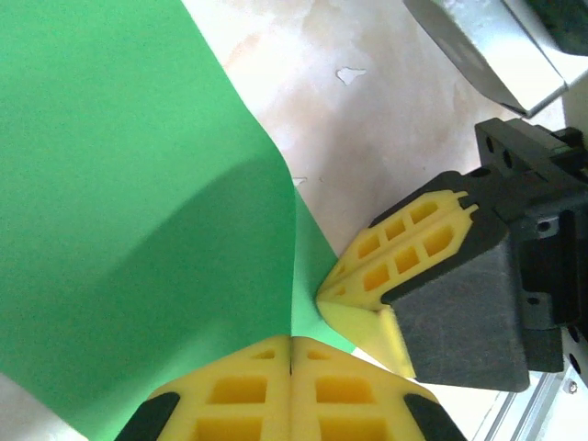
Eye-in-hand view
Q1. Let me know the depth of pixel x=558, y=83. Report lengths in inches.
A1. Approx. 3.1 in

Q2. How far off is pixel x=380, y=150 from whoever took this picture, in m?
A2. Approx. 0.158 m

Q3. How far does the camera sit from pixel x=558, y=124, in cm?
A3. Approx. 25.4 cm

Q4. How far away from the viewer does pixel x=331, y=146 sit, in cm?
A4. Approx. 14.3 cm

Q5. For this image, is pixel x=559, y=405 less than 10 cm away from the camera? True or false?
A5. False

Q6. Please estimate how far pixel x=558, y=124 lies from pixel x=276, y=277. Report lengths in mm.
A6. Approx. 248 mm

